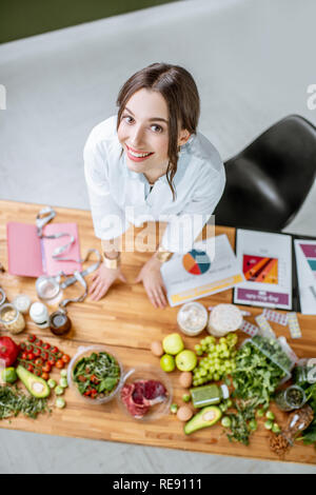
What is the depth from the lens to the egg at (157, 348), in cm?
139.7
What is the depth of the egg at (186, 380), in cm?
136.2
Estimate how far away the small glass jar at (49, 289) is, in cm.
145.2
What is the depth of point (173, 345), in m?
1.388
